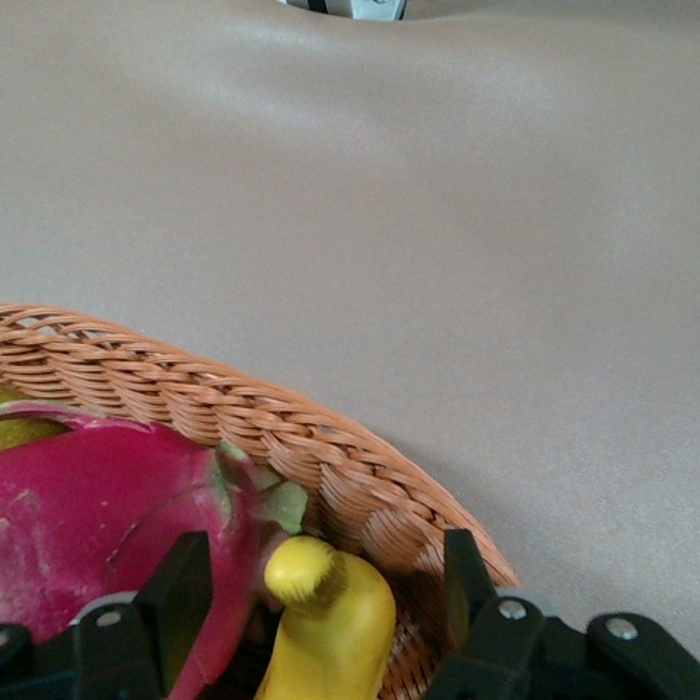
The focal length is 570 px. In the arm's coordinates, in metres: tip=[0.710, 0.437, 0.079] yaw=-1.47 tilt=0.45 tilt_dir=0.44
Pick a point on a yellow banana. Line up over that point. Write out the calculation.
Yellow banana: pixel (333, 629)
Where the gripper would land: (326, 557)
Offset right in the picture ≈ 0.002 m
Offset up in the picture ≈ -0.019 m
Picture right, in the arm's axes = (cos(yaw), sin(yaw)) = (cos(-1.47), sin(-1.47)) = (0.101, -0.995)
Picture up, in the arm's axes = (-sin(yaw), cos(yaw)) = (0.995, 0.101)
Move = offset right × picture right + offset up × picture up = 0.002 × (0.101, -0.995) + (-0.019) × (0.995, 0.101) = (-0.019, -0.004) m
Target = tip + move = (0.710, 0.437) + (-0.019, -0.004) = (0.691, 0.433) m
Distance to move = √((-0.019)² + (-0.004)²) = 0.019 m
Already lined up (within 0.02 m)? 0.019 < 0.02, so yes
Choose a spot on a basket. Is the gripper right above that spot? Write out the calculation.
Basket: pixel (114, 372)
Where the gripper would land: (326, 557)
Offset right in the picture ≈ -0.087 m
Offset up in the picture ≈ 0.065 m
Picture right, in the arm's axes = (cos(yaw), sin(yaw)) = (cos(-1.47), sin(-1.47)) = (0.101, -0.995)
Picture up, in the arm's axes = (-sin(yaw), cos(yaw)) = (0.995, 0.101)
Move = offset right × picture right + offset up × picture up = -0.087 × (0.101, -0.995) + 0.065 × (0.995, 0.101) = (0.056, 0.093) m
Target = tip + move = (0.710, 0.437) + (0.056, 0.093) = (0.766, 0.530) m
Distance to move = √(0.056² + 0.093²) = 0.109 m
Lined up (within 0.02 m)? 0.109 ≥ 0.02, so no
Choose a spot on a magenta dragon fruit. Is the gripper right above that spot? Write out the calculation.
Magenta dragon fruit: pixel (56, 511)
Where the gripper would land: (326, 557)
Offset right in the picture ≈ -0.068 m
Offset up in the picture ≈ 0.013 m
Picture right, in the arm's axes = (cos(yaw), sin(yaw)) = (cos(-1.47), sin(-1.47)) = (0.101, -0.995)
Picture up, in the arm's axes = (-sin(yaw), cos(yaw)) = (0.995, 0.101)
Move = offset right × picture right + offset up × picture up = -0.068 × (0.101, -0.995) + 0.013 × (0.995, 0.101) = (0.006, 0.069) m
Target = tip + move = (0.710, 0.437) + (0.006, 0.069) = (0.716, 0.506) m
Distance to move = √(0.006² + 0.069²) = 0.069 m
Lined up (within 0.02 m)? 0.069 ≥ 0.02, so no
